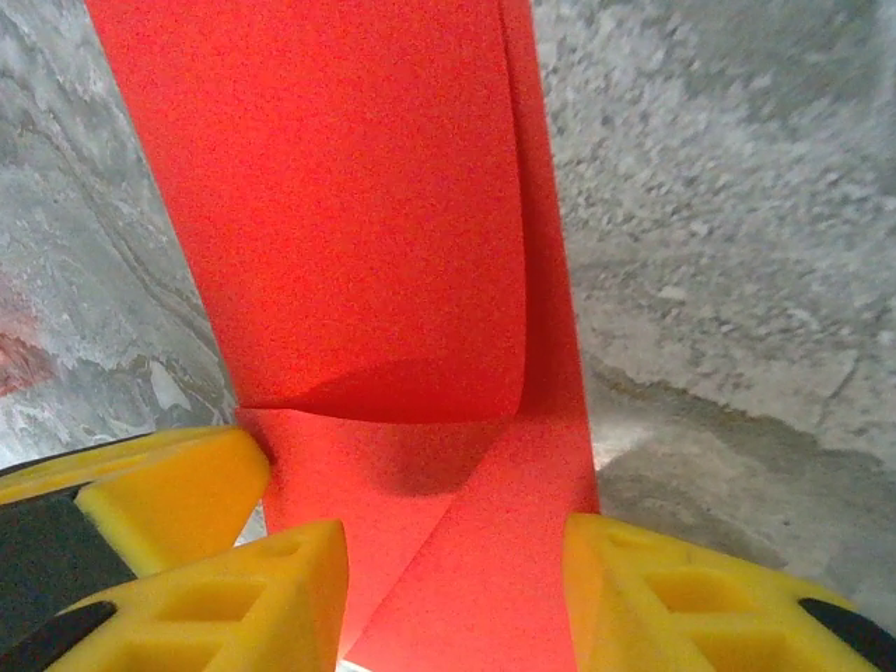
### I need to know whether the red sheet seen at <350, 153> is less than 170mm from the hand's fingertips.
Yep.

